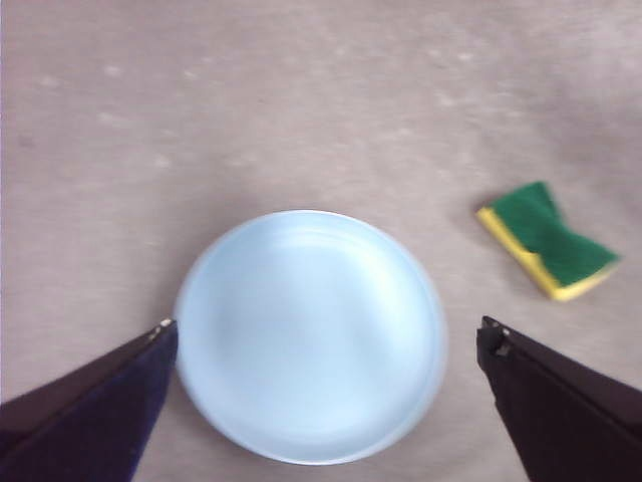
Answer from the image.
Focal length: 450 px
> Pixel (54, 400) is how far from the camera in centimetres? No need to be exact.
9 centimetres
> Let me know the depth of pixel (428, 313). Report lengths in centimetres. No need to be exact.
37 centimetres
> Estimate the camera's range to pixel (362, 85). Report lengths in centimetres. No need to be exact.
53 centimetres
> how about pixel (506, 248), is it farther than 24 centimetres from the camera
yes
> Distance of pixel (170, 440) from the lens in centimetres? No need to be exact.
32 centimetres
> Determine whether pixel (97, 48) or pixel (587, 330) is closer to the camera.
pixel (587, 330)
